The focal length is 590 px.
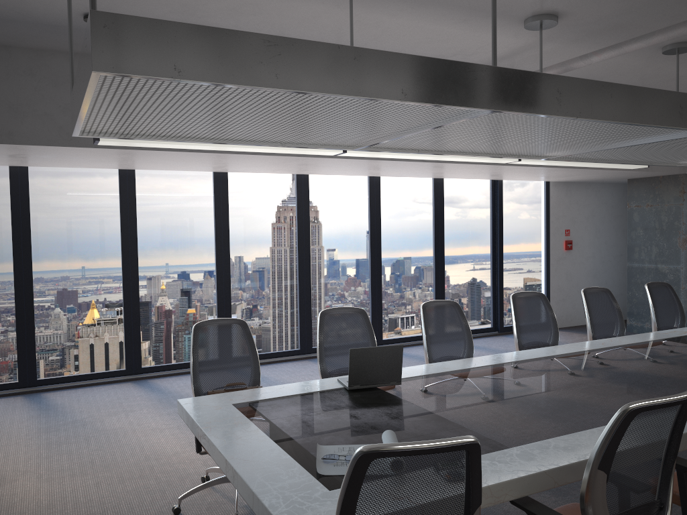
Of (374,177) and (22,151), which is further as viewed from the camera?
(374,177)

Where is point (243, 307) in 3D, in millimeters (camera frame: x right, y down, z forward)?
(-1326, 665, 7917)

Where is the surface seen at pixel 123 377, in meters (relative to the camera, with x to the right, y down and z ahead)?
(-2.67, 1.45, 7.21)

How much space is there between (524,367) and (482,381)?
53cm

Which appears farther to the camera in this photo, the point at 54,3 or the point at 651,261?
the point at 651,261

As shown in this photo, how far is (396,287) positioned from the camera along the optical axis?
899 cm

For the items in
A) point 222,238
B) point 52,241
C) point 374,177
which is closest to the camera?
point 52,241

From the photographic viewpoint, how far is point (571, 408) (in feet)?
11.1

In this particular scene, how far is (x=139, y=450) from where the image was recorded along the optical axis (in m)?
4.90

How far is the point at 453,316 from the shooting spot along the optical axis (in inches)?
199

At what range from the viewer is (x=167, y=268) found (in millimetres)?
7452

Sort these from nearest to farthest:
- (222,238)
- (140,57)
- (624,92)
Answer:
(140,57), (624,92), (222,238)

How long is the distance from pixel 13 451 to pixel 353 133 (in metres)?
3.96

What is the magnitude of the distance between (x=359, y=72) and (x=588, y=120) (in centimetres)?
128

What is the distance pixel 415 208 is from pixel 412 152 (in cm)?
512

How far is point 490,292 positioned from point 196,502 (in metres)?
6.89

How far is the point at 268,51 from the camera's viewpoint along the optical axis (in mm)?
2139

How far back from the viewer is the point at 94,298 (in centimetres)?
708

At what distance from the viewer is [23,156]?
5.70 m

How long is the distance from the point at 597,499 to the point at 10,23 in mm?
4815

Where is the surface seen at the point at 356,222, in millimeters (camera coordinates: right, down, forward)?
(190, -502, 8647)

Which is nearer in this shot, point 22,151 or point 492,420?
point 492,420

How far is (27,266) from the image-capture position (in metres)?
6.74
